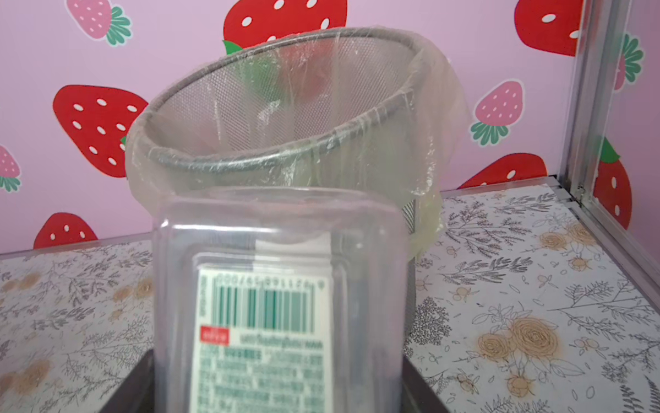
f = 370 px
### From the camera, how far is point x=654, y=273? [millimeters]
496

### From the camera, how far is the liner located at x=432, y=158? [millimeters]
268

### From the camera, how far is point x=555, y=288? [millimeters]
474

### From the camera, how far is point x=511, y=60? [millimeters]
537

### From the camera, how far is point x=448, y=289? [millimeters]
489

